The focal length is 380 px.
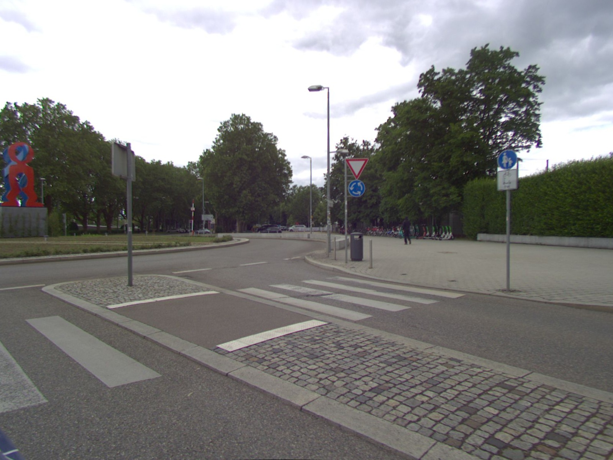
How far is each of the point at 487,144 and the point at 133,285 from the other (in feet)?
100

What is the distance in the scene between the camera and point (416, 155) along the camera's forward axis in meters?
37.0

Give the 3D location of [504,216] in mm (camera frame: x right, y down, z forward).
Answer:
(12218, -849, 24595)

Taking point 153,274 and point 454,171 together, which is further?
point 454,171

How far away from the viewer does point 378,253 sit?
19.0 metres

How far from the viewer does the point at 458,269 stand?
1164 centimetres

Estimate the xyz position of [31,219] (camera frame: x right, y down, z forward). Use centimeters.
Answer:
(-2161, -82, 2869)

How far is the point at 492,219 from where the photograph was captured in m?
25.7

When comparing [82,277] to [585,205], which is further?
[585,205]

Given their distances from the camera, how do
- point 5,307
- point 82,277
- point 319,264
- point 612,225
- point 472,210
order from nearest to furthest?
point 5,307 < point 82,277 < point 319,264 < point 612,225 < point 472,210

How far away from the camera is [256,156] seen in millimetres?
65309

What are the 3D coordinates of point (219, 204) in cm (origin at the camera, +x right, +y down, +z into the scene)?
(-1554, -441, 6697)

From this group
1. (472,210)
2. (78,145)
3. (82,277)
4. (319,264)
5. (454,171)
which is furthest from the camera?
(78,145)

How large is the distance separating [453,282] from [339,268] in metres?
3.88

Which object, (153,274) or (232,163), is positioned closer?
(153,274)

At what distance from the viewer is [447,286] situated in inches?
361

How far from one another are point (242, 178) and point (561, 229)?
165 ft

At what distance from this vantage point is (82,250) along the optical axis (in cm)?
1785

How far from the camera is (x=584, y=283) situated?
29.3 feet

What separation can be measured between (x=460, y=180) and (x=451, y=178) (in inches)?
50.2

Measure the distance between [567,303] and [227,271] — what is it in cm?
926

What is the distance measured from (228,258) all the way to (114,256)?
17.6 feet

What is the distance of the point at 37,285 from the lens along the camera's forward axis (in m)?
9.75
